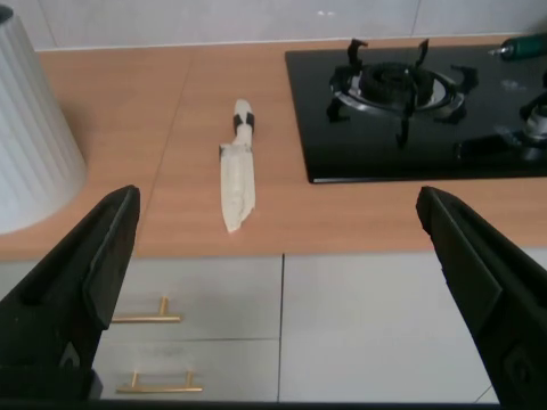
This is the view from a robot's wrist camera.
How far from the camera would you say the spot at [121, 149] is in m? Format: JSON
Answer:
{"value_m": 0.523}
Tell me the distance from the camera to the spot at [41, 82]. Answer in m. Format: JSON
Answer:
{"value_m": 0.368}
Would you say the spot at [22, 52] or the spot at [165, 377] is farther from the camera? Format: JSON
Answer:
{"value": "spot at [165, 377]"}
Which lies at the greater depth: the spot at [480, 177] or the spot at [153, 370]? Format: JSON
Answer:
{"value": "spot at [153, 370]"}
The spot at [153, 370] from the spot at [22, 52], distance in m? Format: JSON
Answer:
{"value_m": 0.587}
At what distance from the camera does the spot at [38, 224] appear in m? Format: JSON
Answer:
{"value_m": 0.412}
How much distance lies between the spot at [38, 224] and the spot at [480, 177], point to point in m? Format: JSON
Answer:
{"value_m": 0.544}
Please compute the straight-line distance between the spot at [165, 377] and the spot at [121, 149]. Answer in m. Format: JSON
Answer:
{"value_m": 0.470}
